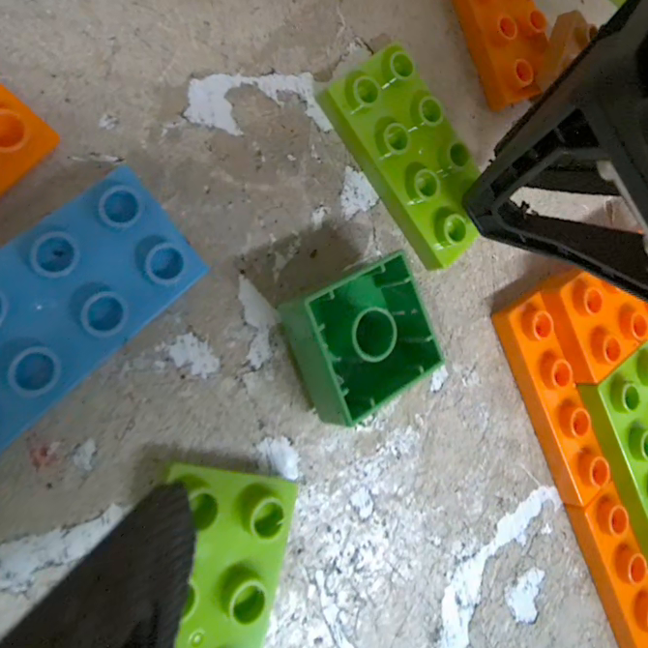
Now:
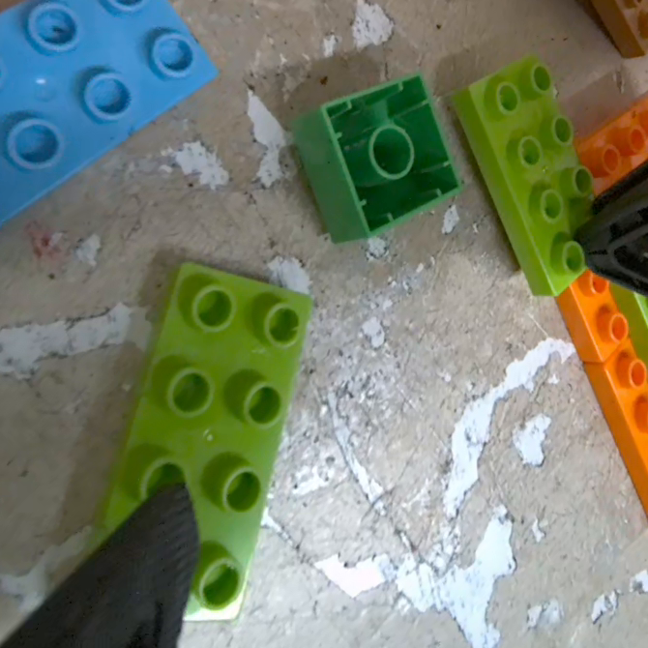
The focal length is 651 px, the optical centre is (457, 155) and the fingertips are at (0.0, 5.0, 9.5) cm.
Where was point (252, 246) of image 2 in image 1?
[242, 430]
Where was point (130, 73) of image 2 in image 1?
[123, 287]
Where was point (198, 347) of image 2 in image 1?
[187, 546]
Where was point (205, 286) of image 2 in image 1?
[193, 490]
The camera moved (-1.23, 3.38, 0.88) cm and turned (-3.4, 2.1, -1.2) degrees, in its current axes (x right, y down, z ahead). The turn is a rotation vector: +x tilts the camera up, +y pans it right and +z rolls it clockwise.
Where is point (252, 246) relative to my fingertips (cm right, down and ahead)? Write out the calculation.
Match in image 1: (242, 430)
Lens distortion: small, but non-square pixels can throw off triangulation
Estimated depth ≈ 15.9 cm
Right of the camera = (x - centre x) * depth / focal length = (252 - 457) * 15.9 / 651 = -5.0 cm
Down from the camera = (y - centre y) * depth / focal length = (246 - 155) * 15.9 / 651 = 2.2 cm
Offset = (right, down, depth) - fingertips = (-5.0, 2.2, 15.9) - (0.0, 5.0, 9.5) = (-5.0, -2.8, 6.4) cm
Would closing now pinch that exact spot? no
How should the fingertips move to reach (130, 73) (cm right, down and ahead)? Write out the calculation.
Match in image 1: (123, 287)
Lens distortion: small, but non-square pixels can throw off triangulation
Estimated depth ≈ 13.9 cm
Right of the camera ≈ -7.0 cm
Down from the camera ≈ -1.6 cm
Offset = (right, down, depth) - fingertips = (-7.0, -1.6, 13.9) - (0.0, 5.0, 9.5) = (-7.0, -6.6, 4.4) cm
Would closing now pinch that exact spot? no
